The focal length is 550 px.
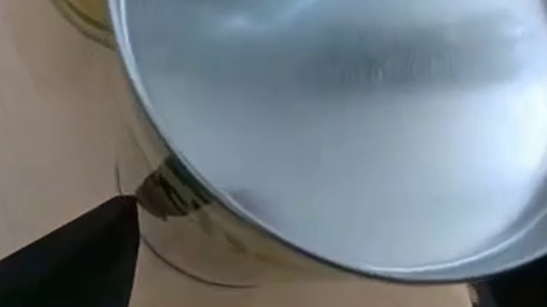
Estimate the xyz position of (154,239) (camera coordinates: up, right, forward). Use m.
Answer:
(-0.022, -0.031, 0.143)

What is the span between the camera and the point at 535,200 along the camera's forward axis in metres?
0.091

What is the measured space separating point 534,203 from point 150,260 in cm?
9.7

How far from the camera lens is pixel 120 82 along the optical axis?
15.8 cm

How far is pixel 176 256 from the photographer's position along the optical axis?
0.475 feet

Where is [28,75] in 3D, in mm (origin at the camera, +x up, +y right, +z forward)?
(22, -69, 152)

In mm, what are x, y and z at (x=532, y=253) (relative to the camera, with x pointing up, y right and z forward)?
(-14, 38, 81)

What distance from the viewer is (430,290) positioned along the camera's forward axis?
16.5 cm

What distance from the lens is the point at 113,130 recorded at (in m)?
0.154

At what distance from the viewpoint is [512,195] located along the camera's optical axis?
90 millimetres

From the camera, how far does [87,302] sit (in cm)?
8.1

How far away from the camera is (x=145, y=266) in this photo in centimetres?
14.7

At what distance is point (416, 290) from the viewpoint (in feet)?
0.540

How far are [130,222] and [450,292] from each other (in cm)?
10.8
